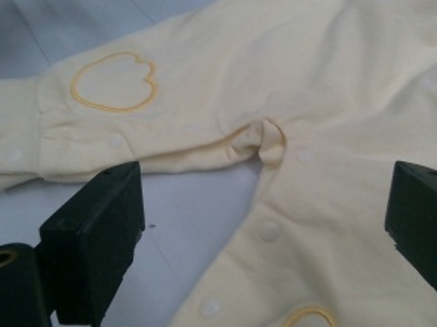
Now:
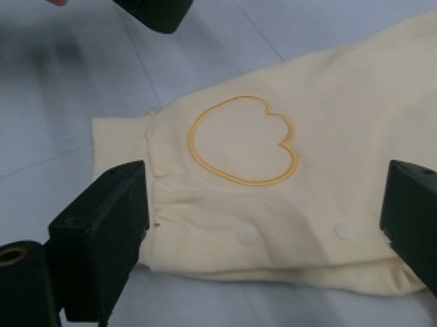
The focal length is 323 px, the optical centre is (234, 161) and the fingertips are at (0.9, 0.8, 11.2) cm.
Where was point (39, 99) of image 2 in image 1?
out of view
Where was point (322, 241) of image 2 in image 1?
[172, 136]
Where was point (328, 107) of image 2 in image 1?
[184, 50]
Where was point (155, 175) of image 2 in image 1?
[40, 111]
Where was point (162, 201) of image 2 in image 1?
[45, 126]
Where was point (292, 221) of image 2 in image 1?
[150, 127]
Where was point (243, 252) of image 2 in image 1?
[112, 153]
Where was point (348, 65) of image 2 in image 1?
[202, 19]
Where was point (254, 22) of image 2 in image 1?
[134, 2]
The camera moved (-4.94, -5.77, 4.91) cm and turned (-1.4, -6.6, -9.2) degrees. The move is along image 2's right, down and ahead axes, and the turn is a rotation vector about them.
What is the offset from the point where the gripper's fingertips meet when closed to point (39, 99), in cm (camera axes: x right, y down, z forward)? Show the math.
In image 1: out of view, so can't triangulate
Depth ≈ 22.1 cm
Right of the camera ≈ -13.5 cm
Down from the camera ≈ -4.3 cm
Offset = (right, down, depth) − fingertips = (-13.5, -4.3, 22.1) − (0.9, 0.8, 11.2) = (-14.4, -5.1, 10.9) cm
Is that point where the fingertips would close? no
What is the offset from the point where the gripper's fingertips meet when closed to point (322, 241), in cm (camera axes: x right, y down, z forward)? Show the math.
In image 1: (172, 136)
Lens distortion: small
Corrected for the turn = (172, 136) rotated by (1.4, 6.6, 9.2) degrees = (215, 122)
Shift in y = 122 − 241 = -119 px
Pixels from centre = 122 − 161 = -39 px
Depth = (focal length × move down − pixels from centre × move ahead) / shift = (323 × (-5.77) − (-39) × 4.91) / (-119) = (-1863.71 − (-191.49)) / (-119) = -1672.22 / (-119) = 14.1 cm
Right of the camera = (x − centre x) × depth / focal length = (322 − 234) × 14.1 / 323 = 3.8 cm
Down from the camera = (y − centre y) × depth / focal length = (241 − 161) × 14.1 / 323 = 3.5 cm
Offset = (right, down, depth) − fingertips = (3.8, 3.5, 14.1) − (0.9, 0.8, 11.2) = (2.9, 2.7, 2.9) cm
Is that point where the fingertips would close? no
